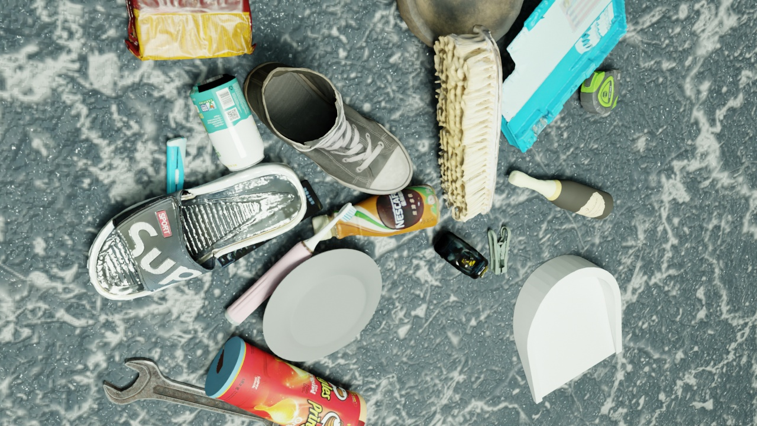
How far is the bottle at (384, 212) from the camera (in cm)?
72.1
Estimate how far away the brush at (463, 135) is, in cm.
67.4
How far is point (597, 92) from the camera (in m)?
0.776
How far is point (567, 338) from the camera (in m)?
0.889
